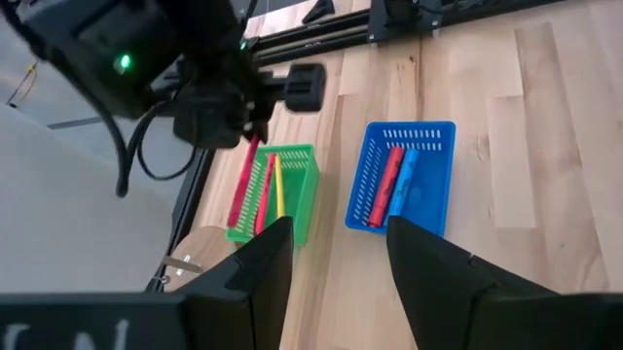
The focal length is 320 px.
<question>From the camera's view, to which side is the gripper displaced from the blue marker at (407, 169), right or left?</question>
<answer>left</answer>
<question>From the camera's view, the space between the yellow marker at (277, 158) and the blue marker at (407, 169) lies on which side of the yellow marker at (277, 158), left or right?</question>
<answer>right</answer>
